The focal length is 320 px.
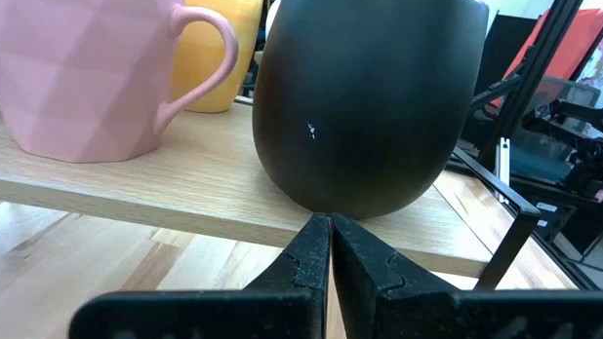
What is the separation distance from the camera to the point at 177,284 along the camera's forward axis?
0.310 metres

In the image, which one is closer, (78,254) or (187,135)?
(187,135)

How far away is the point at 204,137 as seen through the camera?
0.248 m

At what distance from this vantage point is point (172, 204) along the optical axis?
16.0cm

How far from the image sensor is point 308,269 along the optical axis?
66mm

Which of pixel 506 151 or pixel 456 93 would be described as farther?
pixel 506 151

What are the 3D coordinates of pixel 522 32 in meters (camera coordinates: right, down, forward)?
(3.007, -1.867, 4.269)

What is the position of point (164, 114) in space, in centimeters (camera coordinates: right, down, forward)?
(-8.4, -3.4, 19.3)

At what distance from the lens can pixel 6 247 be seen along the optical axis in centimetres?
30.1

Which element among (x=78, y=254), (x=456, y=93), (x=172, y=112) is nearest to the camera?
(x=456, y=93)

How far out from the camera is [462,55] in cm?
14.3

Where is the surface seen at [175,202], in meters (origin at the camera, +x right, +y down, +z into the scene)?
(-0.065, 0.017, 0.162)

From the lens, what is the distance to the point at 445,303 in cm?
3.8

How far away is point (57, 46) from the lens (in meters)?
0.145

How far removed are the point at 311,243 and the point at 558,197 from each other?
2.861 ft

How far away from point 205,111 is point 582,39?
12.821 ft

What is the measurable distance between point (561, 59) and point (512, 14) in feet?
6.166

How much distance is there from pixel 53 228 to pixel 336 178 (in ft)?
1.126

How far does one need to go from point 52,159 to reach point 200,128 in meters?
0.112

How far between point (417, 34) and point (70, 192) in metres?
0.175

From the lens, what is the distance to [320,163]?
0.513ft

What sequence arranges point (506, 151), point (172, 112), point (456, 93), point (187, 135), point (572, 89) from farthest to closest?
point (572, 89) > point (506, 151) > point (187, 135) > point (172, 112) > point (456, 93)

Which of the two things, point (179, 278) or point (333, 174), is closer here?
point (333, 174)
